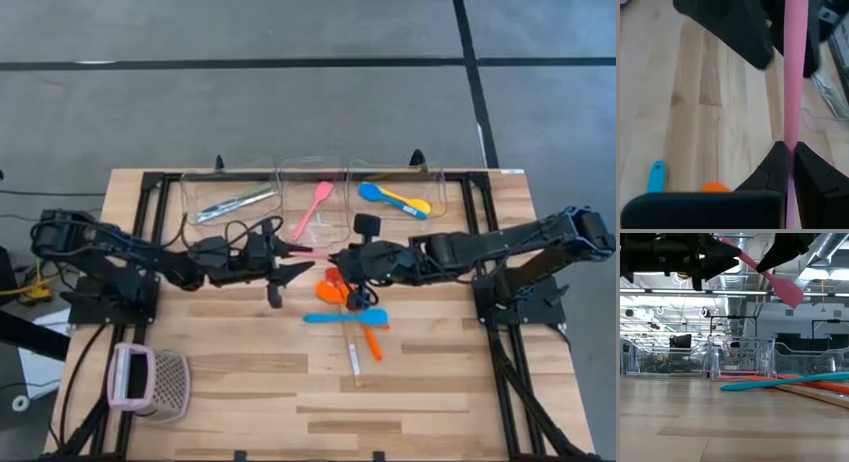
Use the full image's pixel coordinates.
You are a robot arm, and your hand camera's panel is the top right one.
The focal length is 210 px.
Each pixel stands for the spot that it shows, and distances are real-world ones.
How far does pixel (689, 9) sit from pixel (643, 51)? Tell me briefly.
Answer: The distance is about 289 mm.
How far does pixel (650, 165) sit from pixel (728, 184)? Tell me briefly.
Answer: The distance is about 111 mm.
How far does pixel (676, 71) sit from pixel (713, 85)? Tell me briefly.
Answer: The distance is about 67 mm.
